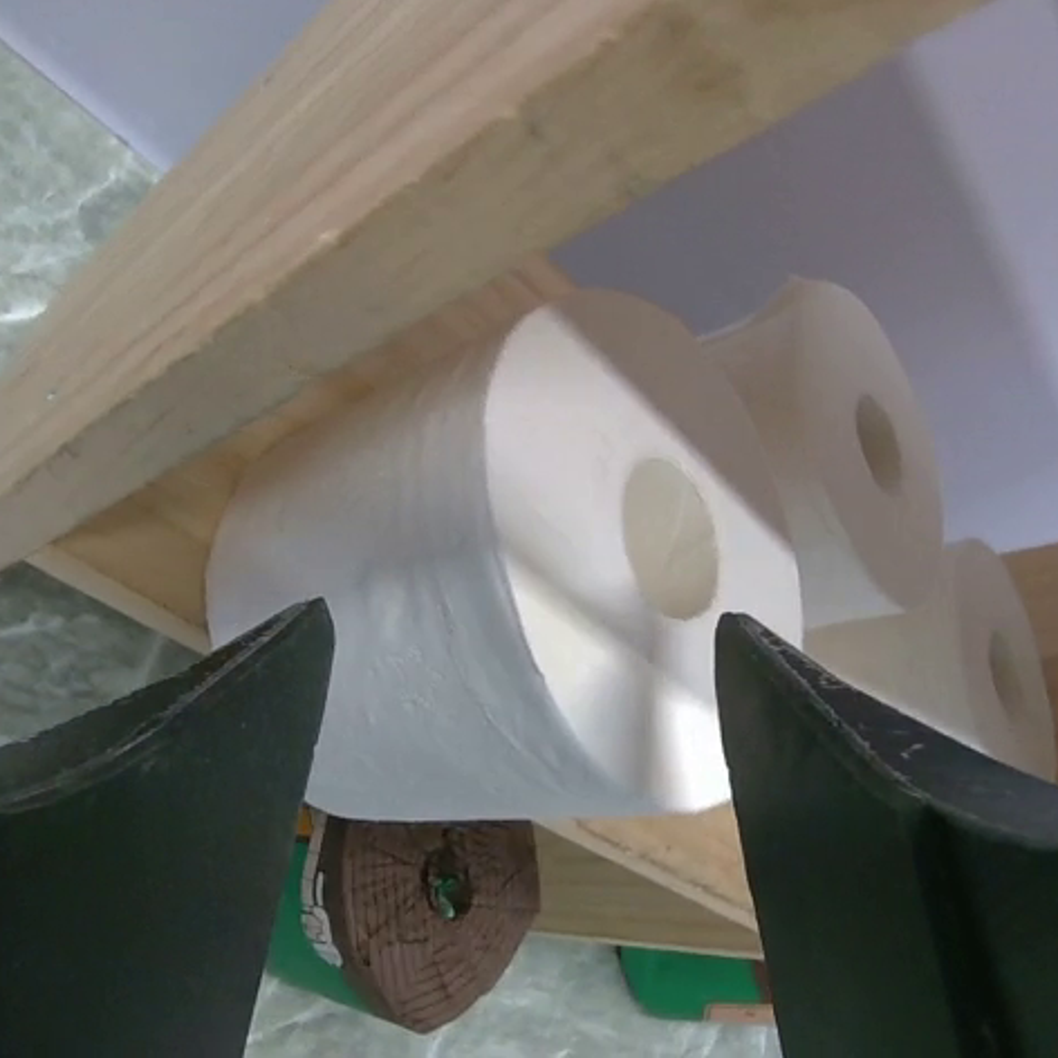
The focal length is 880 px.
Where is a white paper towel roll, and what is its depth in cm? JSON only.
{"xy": [525, 541], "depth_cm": 15.2}
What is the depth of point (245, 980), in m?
0.109
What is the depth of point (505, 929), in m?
0.392
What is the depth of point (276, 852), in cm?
12.1
